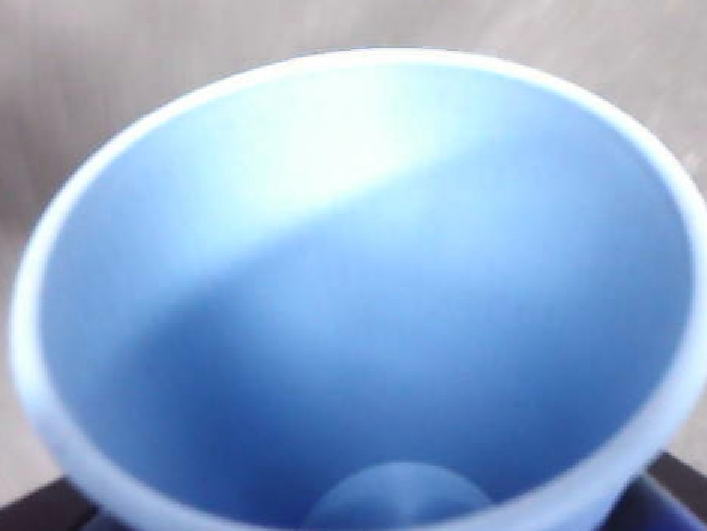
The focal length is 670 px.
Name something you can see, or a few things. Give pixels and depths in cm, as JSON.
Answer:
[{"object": "cup", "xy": [368, 317], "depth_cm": 13.3}]

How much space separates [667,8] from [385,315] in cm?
53.6

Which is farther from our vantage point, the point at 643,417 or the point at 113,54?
the point at 113,54

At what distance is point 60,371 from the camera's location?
7.3 cm

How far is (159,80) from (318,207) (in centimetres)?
28.9

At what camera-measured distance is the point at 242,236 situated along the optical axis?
113mm

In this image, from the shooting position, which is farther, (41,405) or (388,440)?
(388,440)

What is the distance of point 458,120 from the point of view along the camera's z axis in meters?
0.10

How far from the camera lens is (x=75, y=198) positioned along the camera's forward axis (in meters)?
0.08

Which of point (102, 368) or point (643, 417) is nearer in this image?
point (643, 417)

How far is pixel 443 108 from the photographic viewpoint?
10.5 cm

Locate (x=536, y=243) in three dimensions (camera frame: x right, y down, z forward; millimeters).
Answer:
(29, -3, 107)

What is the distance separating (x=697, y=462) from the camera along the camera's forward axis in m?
0.34

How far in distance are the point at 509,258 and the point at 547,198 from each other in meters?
0.01

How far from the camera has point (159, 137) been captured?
9.6 centimetres

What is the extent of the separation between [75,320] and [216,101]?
3.8 cm

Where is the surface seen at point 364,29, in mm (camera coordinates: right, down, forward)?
(7, -152, 441)

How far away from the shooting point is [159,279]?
0.330ft
